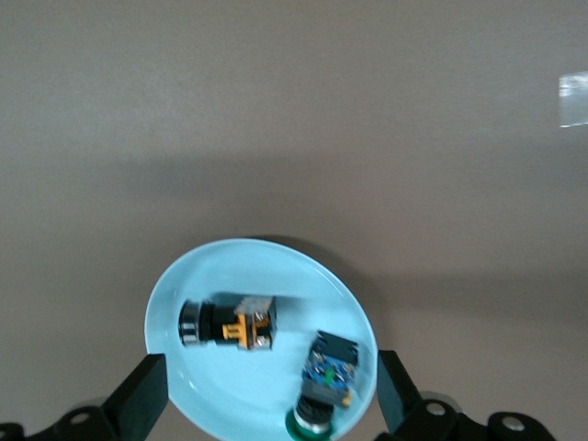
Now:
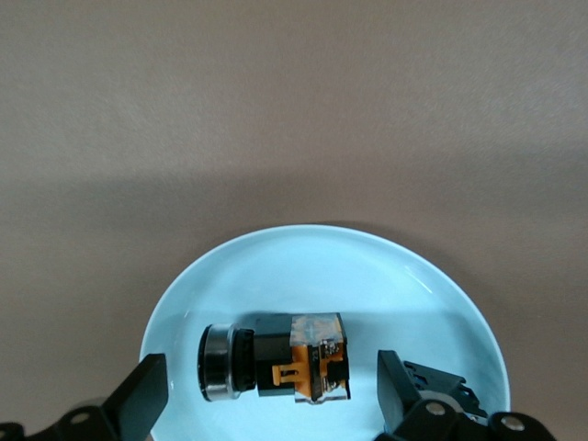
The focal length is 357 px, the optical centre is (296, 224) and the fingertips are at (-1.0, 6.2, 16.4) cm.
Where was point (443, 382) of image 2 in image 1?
[338, 344]
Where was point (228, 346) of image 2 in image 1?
[197, 313]
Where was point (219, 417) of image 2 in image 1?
[193, 359]
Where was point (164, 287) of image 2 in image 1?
[163, 272]
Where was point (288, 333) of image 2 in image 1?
[236, 307]
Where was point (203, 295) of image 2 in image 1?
[187, 279]
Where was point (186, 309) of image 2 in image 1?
[176, 287]
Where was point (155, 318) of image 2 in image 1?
[155, 292]
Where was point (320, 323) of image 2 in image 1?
[259, 302]
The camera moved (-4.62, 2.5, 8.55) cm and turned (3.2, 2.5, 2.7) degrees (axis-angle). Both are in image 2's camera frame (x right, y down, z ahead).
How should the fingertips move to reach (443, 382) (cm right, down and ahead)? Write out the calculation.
In image 1: (338, 344)
Lens distortion: small
Without the rotation = (338, 344) rotated by (-3.2, -2.5, -2.7) degrees = (329, 364)
Shift in x = 329 - 443 = -114 px
Pixels from centre = 329 - 296 = 33 px
Depth = (focal length × move right - pixels from centre × move ahead) / shift = (357 × (-4.62) - 33 × 8.55) / (-114) = (-1649.34 - 282.15) / (-114) = -1931.49 / (-114) = 16.9 cm
Right of the camera = (x - centre x) × depth / focal length = (443 - 296) × 16.9 / 357 = 7.0 cm
Down from the camera = (y - centre y) × depth / focal length = (382 - 224) × 16.9 / 357 = 7.5 cm
Offset = (right, down, depth) - fingertips = (7.0, 7.5, 16.9) - (-1.0, 6.2, 16.4) = (8.0, 1.3, 0.5) cm
If I closed now, would that point be between the fingertips? no
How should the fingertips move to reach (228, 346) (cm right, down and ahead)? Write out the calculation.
In image 1: (197, 313)
Lens distortion: small
Without the rotation = (197, 313) rotated by (-3.2, -2.5, -2.7) degrees = (183, 341)
Shift in x = 183 - 228 = -45 px
Pixels from centre = 183 - 296 = -113 px
Depth = (focal length × move right - pixels from centre × move ahead) / shift = (357 × (-4.62) - (-113) × 8.55) / (-45) = (-1649.34 - (-966.15)) / (-45) = -683.19 / (-45) = 15.2 cm
Right of the camera = (x - centre x) × depth / focal length = (228 - 296) × 15.2 / 357 = -2.9 cm
Down from the camera = (y - centre y) × depth / focal length = (346 - 224) × 15.2 / 357 = 5.2 cm
Offset = (right, down, depth) - fingertips = (-2.9, 5.2, 15.2) - (-1.0, 6.2, 16.4) = (-1.9, -1.0, -1.2) cm
If I closed now, would that point be between the fingertips? maybe
